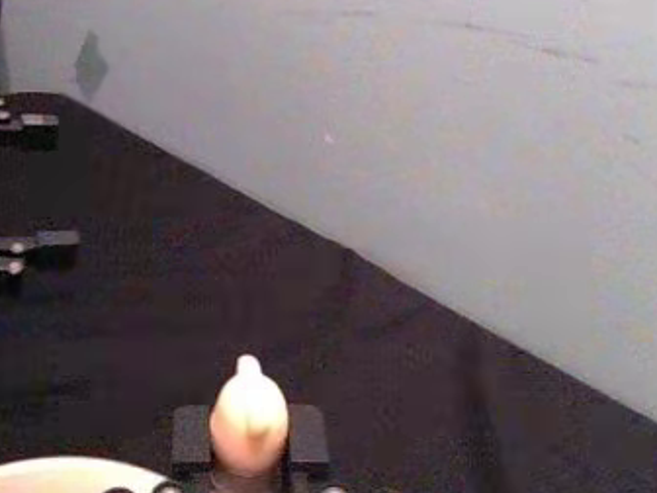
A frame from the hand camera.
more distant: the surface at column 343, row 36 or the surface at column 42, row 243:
The surface at column 343, row 36.
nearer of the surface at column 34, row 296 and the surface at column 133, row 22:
The surface at column 34, row 296.
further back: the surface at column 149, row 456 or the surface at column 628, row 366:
The surface at column 628, row 366.
